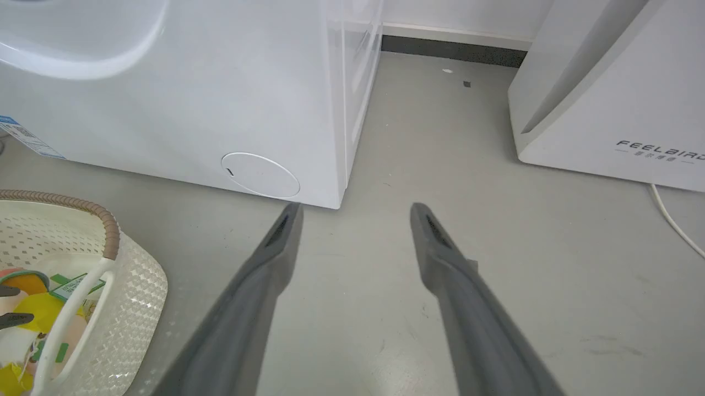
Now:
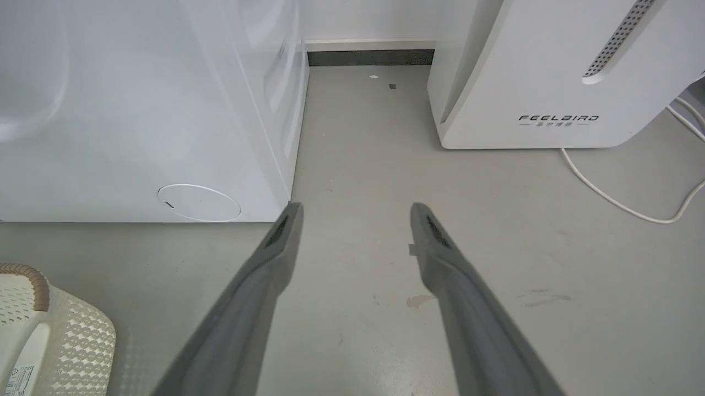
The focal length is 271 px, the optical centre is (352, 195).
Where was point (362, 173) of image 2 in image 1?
[424, 173]
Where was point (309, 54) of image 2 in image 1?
[383, 37]
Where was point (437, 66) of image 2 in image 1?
[526, 71]
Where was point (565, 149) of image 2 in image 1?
[656, 186]
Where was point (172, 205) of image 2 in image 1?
[232, 173]
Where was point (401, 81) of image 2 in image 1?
[477, 79]
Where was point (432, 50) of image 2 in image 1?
[520, 52]
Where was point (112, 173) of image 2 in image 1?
[184, 131]
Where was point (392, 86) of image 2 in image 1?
[466, 83]
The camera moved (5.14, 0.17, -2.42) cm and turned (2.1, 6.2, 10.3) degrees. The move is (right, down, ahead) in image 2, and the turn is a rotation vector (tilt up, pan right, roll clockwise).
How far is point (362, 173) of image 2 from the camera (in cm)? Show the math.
In image 1: (424, 173)
Lens distortion: small
Without the rotation = (424, 173) rotated by (-2.1, -6.2, -10.3) degrees = (389, 174)
Parallax in x = 389 - 362 = 27 px
Pixels from centre = 389 - 352 = 37 px
Depth = (focal length * move right - pixels from centre * move ahead) / parallax = (271 * 5.14 - 37 * (-2.42)) / 27 = (1392.94 - (-89.54)) / 27 = 1482.48 / 27 = 54.9 cm
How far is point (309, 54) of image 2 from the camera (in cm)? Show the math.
In image 1: (383, 37)
Lens distortion: small
Without the rotation = (383, 37) rotated by (-2.1, -6.2, -10.3) degrees = (326, 50)
Parallax in x = 326 - 309 = 17 px
Pixels from centre = 326 - 352 = -26 px
Depth = (focal length * move right - pixels from centre * move ahead) / parallax = (271 * 5.14 - (-26) * (-2.42)) / 17 = (1392.94 - 62.92) / 17 = 1330.02 / 17 = 78.2 cm
